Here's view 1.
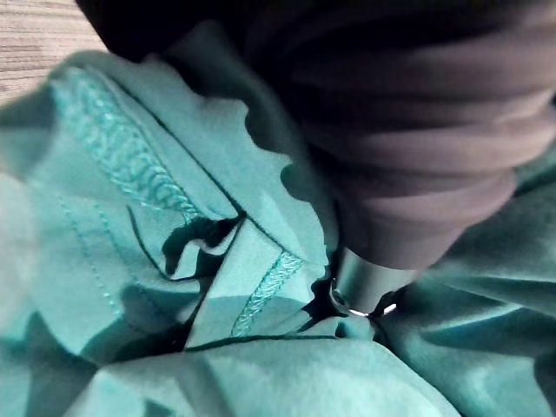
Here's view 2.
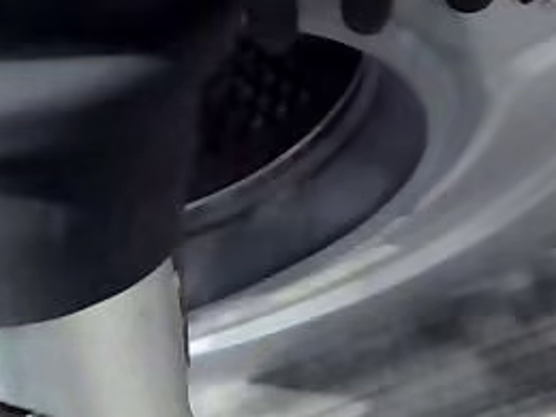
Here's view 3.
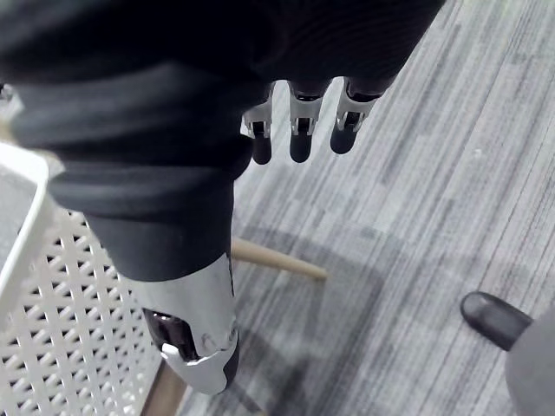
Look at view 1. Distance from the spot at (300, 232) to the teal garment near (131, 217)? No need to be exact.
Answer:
2 in
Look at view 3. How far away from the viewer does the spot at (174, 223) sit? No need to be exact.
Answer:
4 in
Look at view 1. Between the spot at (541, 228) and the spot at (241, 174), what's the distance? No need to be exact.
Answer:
4 in
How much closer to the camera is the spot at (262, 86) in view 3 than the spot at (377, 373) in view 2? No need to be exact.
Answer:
17 in
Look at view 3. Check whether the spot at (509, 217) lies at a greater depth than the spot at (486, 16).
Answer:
nope
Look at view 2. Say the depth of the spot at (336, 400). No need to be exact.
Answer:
22 in
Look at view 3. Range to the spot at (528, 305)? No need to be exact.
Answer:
17 in
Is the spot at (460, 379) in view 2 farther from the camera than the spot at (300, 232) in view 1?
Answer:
yep
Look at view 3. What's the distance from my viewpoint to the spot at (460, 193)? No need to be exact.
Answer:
21 in
